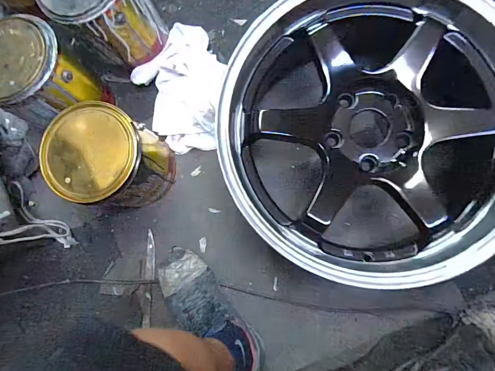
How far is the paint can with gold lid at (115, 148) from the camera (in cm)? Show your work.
Opposite edges: (38, 155), (174, 155)
True size: about 25.3 cm
Size in pixels = 174 - 38 = 136 px
Focal length: about 330 px
Distance = focal length * true size / size in pixels = 330 * 25.3 / 136 = 61.4 cm
